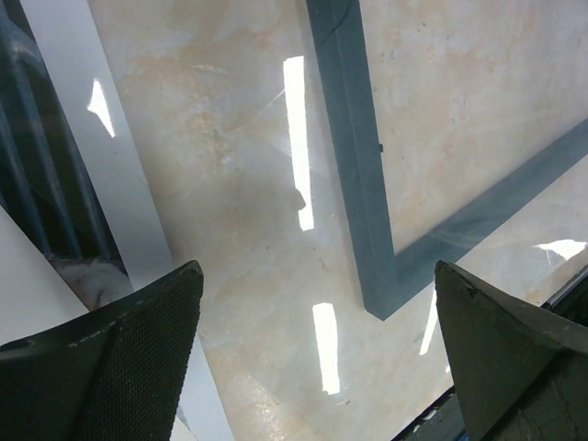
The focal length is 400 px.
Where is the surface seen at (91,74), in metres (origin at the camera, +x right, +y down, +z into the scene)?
(-0.061, -0.044, 0.124)

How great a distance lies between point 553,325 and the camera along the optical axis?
0.273 ft

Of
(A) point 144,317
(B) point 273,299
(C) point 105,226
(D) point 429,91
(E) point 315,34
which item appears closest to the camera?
(A) point 144,317

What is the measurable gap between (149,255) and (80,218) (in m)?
0.027

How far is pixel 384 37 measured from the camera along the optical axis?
18.8cm

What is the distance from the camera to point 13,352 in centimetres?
7.0

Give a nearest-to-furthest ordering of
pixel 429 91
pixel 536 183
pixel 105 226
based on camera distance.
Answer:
pixel 105 226 → pixel 429 91 → pixel 536 183

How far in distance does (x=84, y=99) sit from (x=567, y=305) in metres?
0.507

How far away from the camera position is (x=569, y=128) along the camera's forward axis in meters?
0.334

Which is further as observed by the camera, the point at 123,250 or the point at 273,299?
the point at 273,299

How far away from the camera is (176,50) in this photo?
137 mm

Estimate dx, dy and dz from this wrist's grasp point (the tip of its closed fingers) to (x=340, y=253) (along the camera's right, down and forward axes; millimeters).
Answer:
(15, -2, 58)

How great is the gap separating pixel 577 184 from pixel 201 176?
0.392m

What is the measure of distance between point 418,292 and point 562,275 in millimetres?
273

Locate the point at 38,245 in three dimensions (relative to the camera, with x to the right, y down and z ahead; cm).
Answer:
(-7.9, 0.8, 12.7)

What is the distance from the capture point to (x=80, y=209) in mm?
131

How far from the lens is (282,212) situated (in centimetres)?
18.0

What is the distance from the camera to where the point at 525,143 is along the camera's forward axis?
0.295 meters

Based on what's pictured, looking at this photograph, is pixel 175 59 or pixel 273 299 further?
pixel 273 299

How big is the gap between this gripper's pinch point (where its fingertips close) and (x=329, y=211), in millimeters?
53

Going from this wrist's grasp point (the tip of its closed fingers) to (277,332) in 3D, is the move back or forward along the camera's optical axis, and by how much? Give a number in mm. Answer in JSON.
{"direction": "forward", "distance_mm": 47}

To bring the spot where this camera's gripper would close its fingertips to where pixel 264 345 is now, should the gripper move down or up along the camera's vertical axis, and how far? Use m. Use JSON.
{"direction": "down", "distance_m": 0.041}

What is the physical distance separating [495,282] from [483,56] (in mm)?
185

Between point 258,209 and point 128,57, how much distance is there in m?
0.074

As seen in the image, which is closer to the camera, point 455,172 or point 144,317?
point 144,317

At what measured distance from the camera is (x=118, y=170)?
0.441ft

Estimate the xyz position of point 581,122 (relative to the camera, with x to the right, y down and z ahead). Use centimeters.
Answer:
(26.5, -9.0, 34.6)
